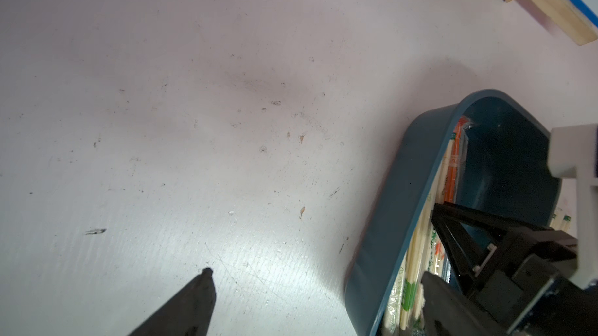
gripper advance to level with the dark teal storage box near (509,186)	6 inches
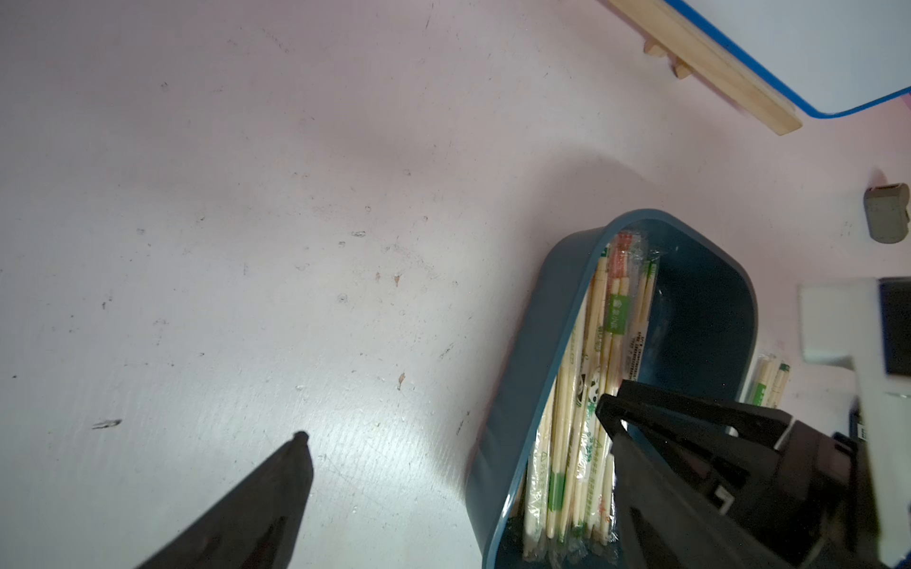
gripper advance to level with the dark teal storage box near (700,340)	6 inches
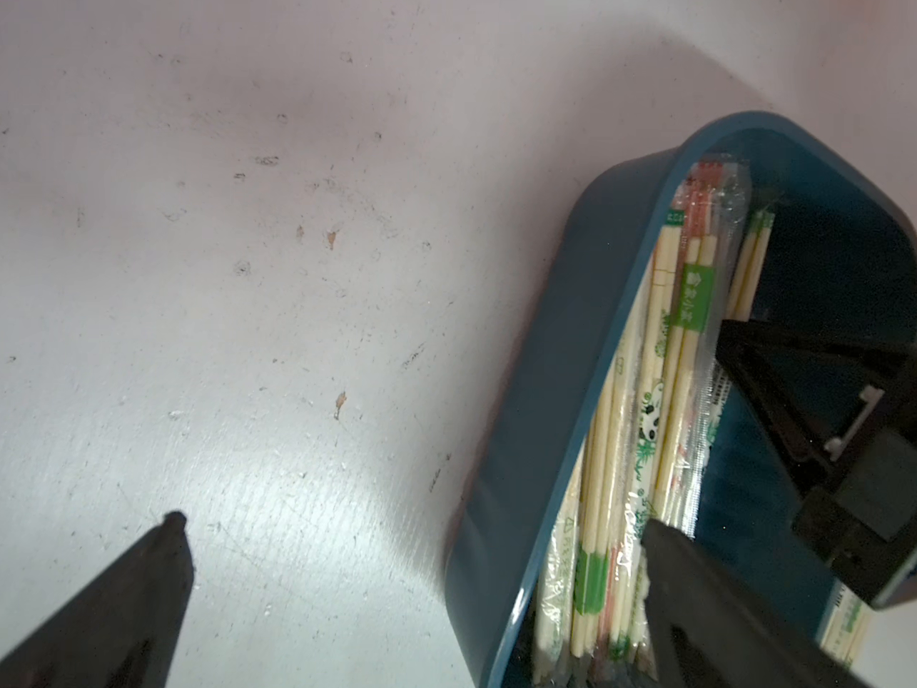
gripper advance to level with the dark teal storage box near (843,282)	6 inches
